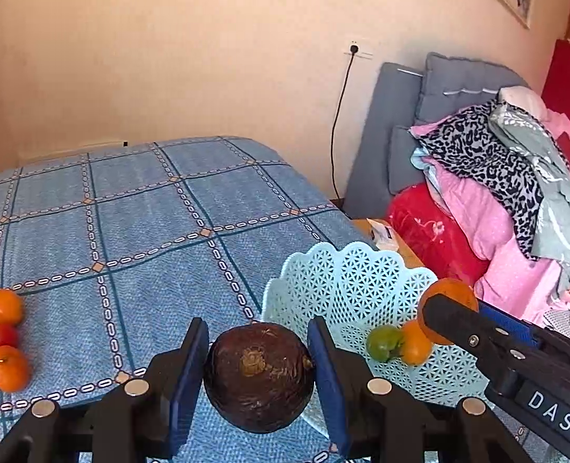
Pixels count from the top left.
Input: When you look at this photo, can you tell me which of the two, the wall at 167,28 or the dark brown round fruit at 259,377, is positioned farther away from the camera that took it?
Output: the wall
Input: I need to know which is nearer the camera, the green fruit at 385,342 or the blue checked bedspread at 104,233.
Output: the green fruit
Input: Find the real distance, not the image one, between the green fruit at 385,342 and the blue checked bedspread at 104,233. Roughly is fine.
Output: 32cm
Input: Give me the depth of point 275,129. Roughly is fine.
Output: 133cm
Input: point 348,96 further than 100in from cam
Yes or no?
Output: no
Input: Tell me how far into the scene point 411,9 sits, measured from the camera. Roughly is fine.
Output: 122cm
